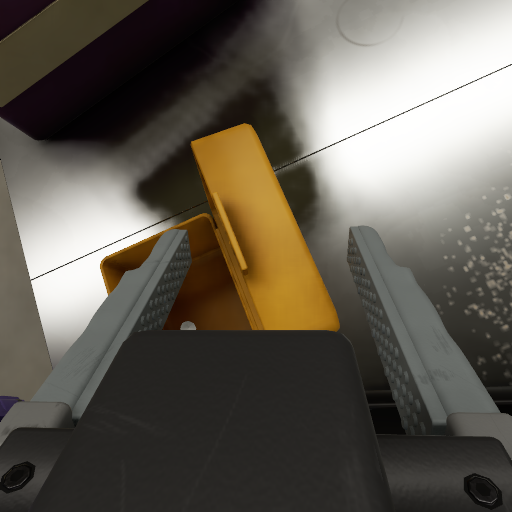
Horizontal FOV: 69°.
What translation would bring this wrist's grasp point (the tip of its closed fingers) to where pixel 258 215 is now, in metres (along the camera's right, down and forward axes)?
(-0.004, -0.015, 0.015)

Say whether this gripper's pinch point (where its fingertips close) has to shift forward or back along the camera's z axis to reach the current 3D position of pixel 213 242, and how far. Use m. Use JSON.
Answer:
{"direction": "forward", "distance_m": 0.193}

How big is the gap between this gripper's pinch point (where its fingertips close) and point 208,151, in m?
0.06

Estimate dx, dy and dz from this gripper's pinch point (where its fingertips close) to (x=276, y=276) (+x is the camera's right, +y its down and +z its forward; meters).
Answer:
(0.004, 0.015, 0.007)

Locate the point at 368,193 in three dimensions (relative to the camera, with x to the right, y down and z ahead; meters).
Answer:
(0.112, -0.062, 0.370)

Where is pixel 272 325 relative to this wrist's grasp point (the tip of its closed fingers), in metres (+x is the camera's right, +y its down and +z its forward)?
(0.002, 0.037, 0.001)

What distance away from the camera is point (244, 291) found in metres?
0.27

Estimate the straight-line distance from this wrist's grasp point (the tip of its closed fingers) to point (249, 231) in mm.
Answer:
17

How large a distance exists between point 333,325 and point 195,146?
0.11 metres

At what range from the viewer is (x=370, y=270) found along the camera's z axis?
12.7cm

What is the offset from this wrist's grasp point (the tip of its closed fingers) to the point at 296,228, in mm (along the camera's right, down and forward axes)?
(14, -8, 14)

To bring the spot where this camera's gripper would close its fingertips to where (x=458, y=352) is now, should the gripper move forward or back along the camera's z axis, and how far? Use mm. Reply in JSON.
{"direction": "back", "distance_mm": 79}

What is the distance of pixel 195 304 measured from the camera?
1.229 ft

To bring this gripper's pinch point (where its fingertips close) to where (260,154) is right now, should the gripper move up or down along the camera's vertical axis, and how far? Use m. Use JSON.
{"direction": "up", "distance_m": 0.047}

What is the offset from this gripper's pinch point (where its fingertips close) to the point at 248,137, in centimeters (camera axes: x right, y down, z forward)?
(-0.9, -5.6, 2.6)

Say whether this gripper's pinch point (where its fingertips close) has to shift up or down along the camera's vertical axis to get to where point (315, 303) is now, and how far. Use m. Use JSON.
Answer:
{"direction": "down", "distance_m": 0.027}

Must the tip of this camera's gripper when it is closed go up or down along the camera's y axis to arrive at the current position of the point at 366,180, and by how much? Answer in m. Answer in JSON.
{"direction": "up", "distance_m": 0.070}

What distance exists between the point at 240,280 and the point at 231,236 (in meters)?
0.11

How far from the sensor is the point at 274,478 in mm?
32

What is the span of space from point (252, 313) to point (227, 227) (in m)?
0.11
